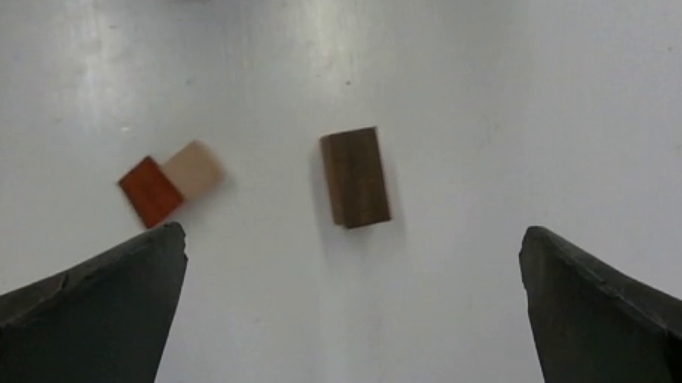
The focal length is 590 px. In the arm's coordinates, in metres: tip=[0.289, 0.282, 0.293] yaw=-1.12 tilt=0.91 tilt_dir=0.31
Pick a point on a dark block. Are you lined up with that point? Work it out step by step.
Dark block: at (353, 177)
Where the gripper would land if lowered vertically: (301, 199)
Error right in the image ≈ 0.029 m
Error up in the image ≈ 0.016 m
Image right, in the arm's axes = (cos(yaw), sin(yaw)) = (cos(-1.12), sin(-1.12)) = (0.436, -0.900)
Image up, in the arm's axes = (-sin(yaw), cos(yaw)) = (0.900, 0.436)
Move = error right × image right + error up × image up = 0.029 × (0.436, -0.900) + 0.016 × (0.900, 0.436) = (0.027, -0.019) m
Goal = tip + move = (0.289, 0.282) + (0.027, -0.019) = (0.316, 0.263) m
Distance to move = √(0.027² + (-0.019)²) = 0.033 m
Lined up (within 0.02 m)? 0.033 ≥ 0.02, so no
